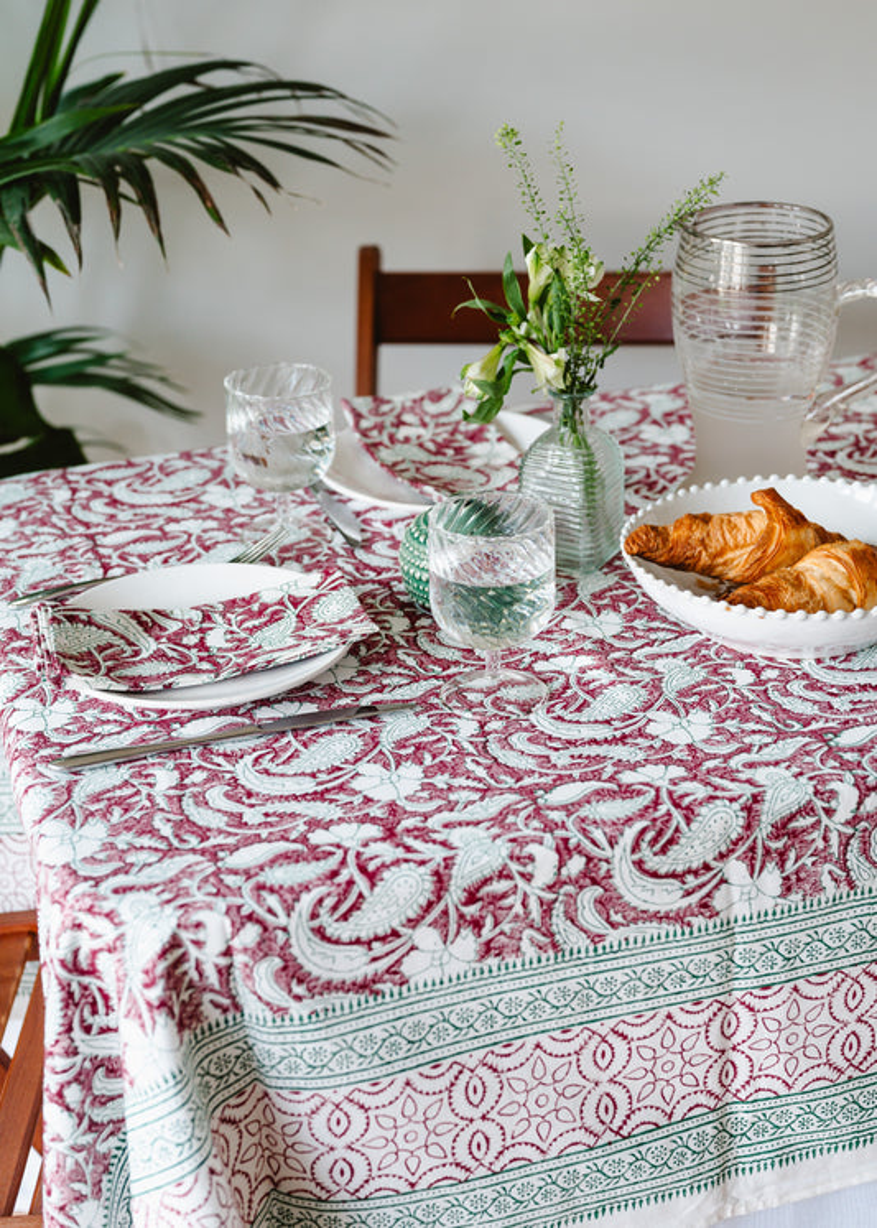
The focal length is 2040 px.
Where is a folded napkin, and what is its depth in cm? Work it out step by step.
Location: (199, 634)
Edge pixels: (41, 657), (364, 614)
Span in the image = √((364 - 41)² + (657 - 614)²) = 326 px
Actual span ≈ 20.0 cm
Depth = focal length · actual span / span in the image = 2040 · 20.0 / 326 = 125.2 cm
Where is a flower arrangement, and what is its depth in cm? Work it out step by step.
Location: (560, 292)
Edge pixels: (487, 420), (560, 124)
Span in the image = √((560 - 487)² + (420 - 124)²) = 305 px
Actual span ≈ 19.4 cm
Depth = focal length · actual span / span in the image = 2040 · 19.4 / 305 = 129.8 cm
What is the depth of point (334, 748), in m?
1.174
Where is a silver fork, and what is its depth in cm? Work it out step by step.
Location: (86, 585)
Edge pixels: (10, 601), (287, 532)
Span in the image = √((287 - 10)² + (601 - 532)²) = 285 px
Actual span ≈ 19.3 cm
Depth = focal length · actual span / span in the image = 2040 · 19.3 / 285 = 138.1 cm
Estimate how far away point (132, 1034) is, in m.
1.053
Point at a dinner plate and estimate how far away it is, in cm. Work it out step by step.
Location: (196, 593)
Edge pixels: (81, 593), (321, 672)
Span in the image = √((321 - 81)² + (672 - 593)²) = 253 px
Actual span ≈ 16.2 cm
Depth = focal length · actual span / span in the image = 2040 · 16.2 / 253 = 130.6 cm
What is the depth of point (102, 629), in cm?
125.7
